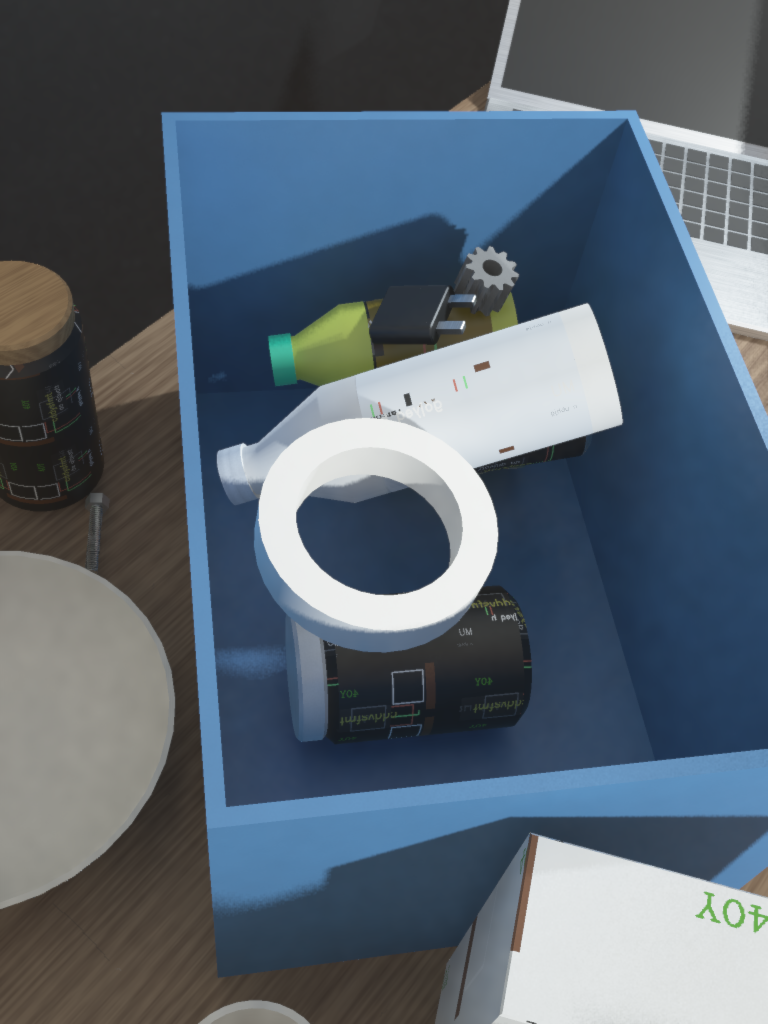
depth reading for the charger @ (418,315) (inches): 24.5
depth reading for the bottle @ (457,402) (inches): 21.4
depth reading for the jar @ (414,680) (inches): 22.8
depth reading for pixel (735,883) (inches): 21.8
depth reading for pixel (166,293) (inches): 46.4
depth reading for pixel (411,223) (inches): 26.1
